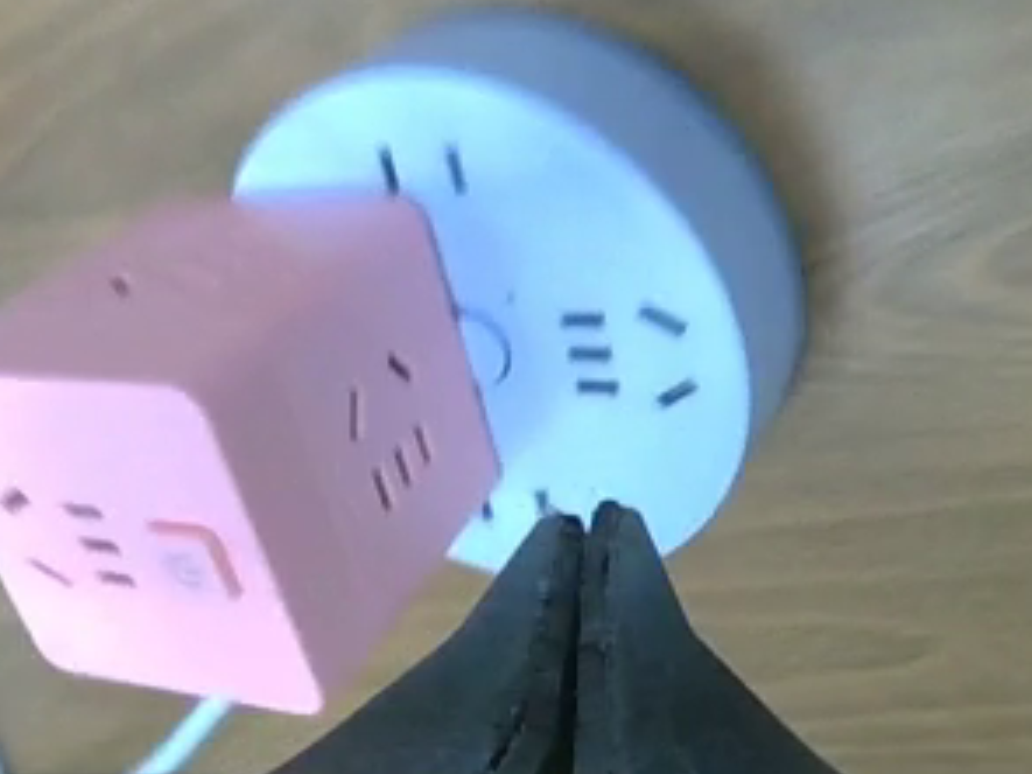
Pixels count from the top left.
The estimated depth of the pink cube socket from the camera is 184 mm.
The true width of the pink cube socket is 82 mm.
